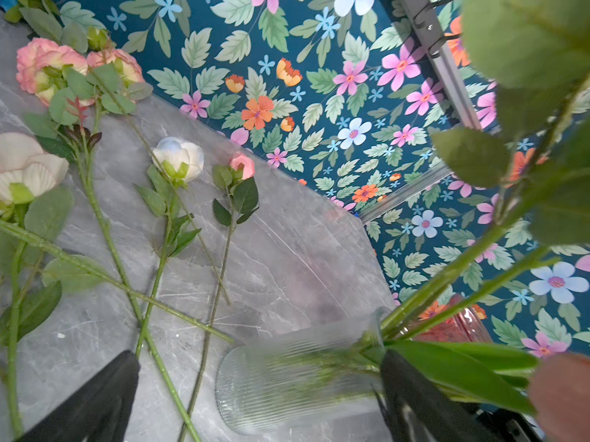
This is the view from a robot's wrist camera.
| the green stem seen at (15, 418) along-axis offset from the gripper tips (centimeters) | 4 |
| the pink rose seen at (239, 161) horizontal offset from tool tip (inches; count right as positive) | -2 |
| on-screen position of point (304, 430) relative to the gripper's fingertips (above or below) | below |
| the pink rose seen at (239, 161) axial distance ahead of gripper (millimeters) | 409 |
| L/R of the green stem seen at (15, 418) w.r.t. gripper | left |
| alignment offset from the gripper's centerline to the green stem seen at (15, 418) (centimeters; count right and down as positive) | -18, 11 |
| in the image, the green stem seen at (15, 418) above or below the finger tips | below |
